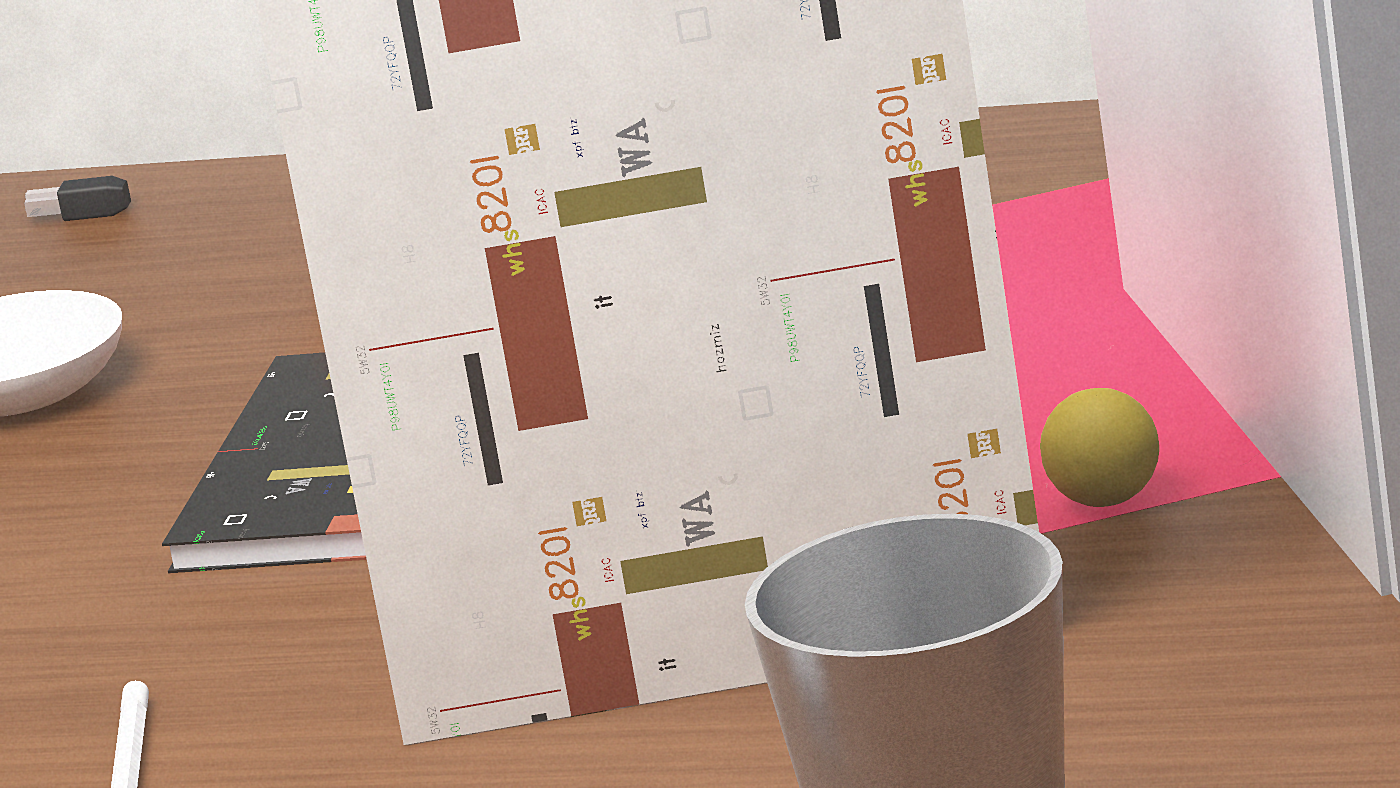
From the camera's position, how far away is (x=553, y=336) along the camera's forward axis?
63.30 inches

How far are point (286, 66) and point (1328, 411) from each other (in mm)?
354

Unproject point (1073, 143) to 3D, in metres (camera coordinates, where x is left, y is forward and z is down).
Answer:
(-0.148, 2.062, -0.099)

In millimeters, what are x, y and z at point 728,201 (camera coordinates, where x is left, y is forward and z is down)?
(-9, 1595, -59)

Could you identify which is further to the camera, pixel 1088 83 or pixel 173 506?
pixel 1088 83

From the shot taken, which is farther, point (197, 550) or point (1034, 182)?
point (1034, 182)

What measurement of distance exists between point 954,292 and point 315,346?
440 millimetres

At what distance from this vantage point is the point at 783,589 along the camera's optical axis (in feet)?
4.825

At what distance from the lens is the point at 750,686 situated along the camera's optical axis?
1659 millimetres

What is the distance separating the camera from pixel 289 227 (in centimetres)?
211.4

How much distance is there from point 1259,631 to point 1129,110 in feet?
0.882

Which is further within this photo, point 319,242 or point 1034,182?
point 1034,182

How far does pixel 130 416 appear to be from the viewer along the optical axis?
1953 mm

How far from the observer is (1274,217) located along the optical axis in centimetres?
167.3

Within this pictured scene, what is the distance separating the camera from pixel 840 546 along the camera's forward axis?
1.482 metres

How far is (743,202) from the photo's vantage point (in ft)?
5.235

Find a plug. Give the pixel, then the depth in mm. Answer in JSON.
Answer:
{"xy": [80, 199], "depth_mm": 2156}

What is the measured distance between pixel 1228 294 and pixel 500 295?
0.286 meters
